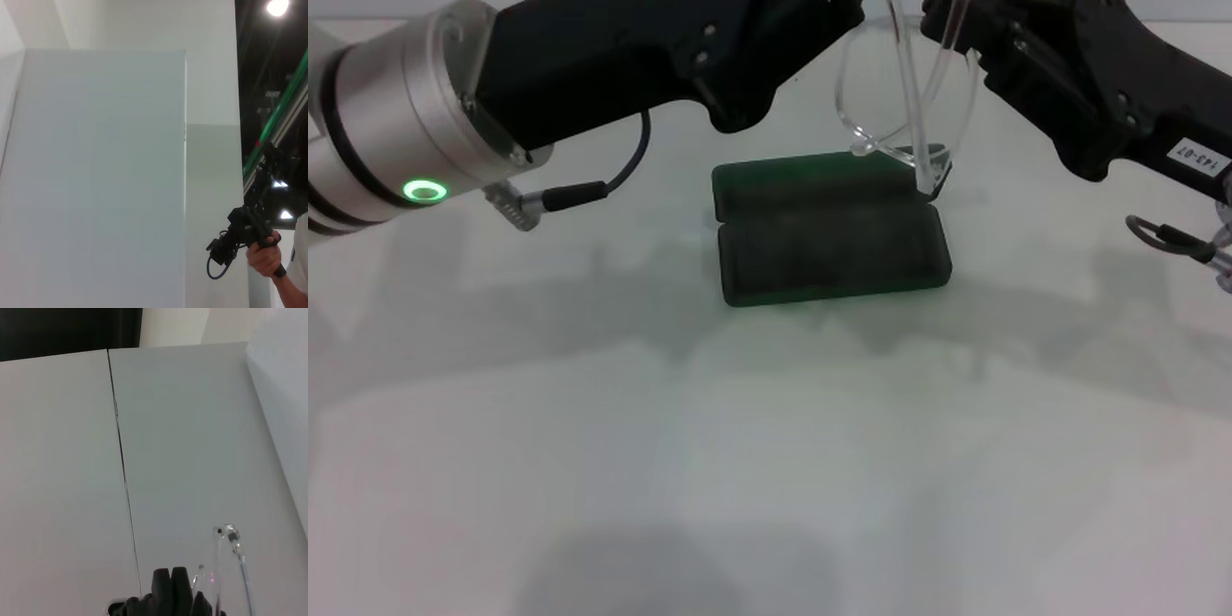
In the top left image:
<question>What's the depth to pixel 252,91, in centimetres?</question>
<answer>Somewhere near 541.6 centimetres.</answer>
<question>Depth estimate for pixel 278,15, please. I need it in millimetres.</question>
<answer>The camera is 3863 millimetres from pixel 278,15.</answer>
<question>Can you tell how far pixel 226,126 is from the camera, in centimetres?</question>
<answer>The depth is 220.1 centimetres.</answer>
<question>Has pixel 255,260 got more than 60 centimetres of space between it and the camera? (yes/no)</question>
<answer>Yes.</answer>
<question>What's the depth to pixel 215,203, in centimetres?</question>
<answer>Depth: 204.4 centimetres.</answer>
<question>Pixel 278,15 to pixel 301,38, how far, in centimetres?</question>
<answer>I'd say 56.6 centimetres.</answer>
